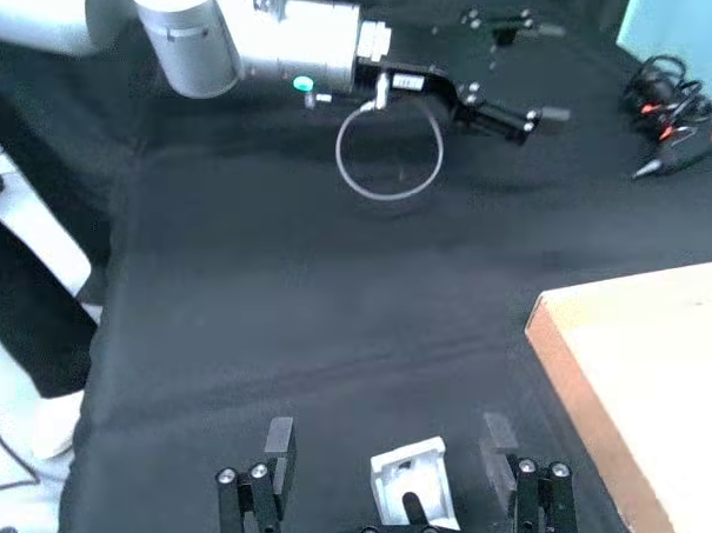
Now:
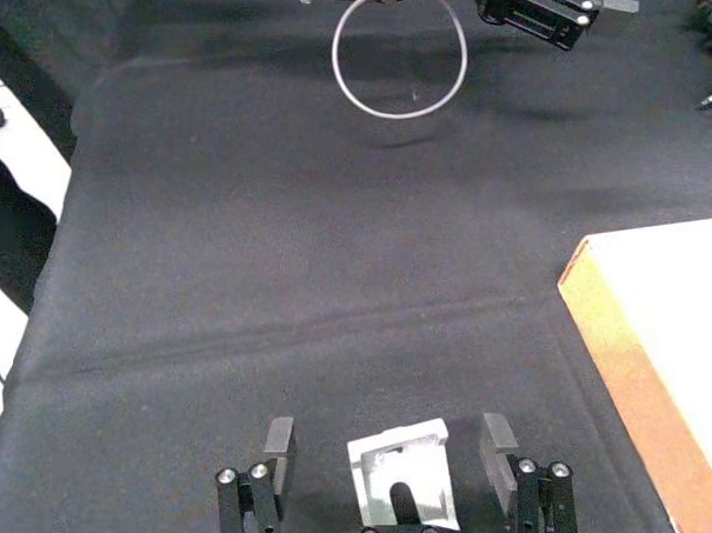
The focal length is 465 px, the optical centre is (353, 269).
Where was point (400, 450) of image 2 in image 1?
[409, 463]
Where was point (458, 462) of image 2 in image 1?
[455, 474]
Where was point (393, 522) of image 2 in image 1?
[404, 523]
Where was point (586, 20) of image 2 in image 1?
[531, 127]
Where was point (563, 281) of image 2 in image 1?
[528, 328]
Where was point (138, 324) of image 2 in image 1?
[185, 375]
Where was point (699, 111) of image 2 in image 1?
[632, 182]
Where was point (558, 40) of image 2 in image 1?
[512, 139]
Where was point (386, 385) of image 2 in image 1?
[392, 416]
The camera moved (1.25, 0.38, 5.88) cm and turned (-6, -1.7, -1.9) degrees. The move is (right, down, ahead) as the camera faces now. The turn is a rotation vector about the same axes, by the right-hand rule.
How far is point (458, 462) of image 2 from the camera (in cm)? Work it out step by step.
In image 1: (455, 474)
Lens distortion: small
With the camera's turn undone = (455, 474) rotated by (6, 1.7, 1.9) degrees = (459, 423)
Shift in y = 423 − 462 = -39 px
Pixels from centre = 423 − 269 = 154 px
Depth = (focal length × move down − pixels from centre × move ahead) ÷ shift = (465 × 0.38 − 154 × 5.88) ÷ (-39) = (176.7 − 905.52) ÷ (-39) = -728.82 ÷ (-39) = 18.7 cm
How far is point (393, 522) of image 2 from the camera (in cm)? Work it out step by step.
In image 1: (404, 523)
Lens distortion: small
With the camera's turn undone = (404, 523) rotated by (6, 1.7, 1.9) degrees = (408, 465)
Shift in y = 465 − 522 = -57 px
Pixels from centre = 465 − 269 = 196 px
Depth = (focal length × move down − pixels from centre × move ahead) ÷ shift = (465 × 0.38 − 196 × 5.88) ÷ (-57) = (176.7 − 1152.48) ÷ (-57) = -975.78 ÷ (-57) = 17.1 cm
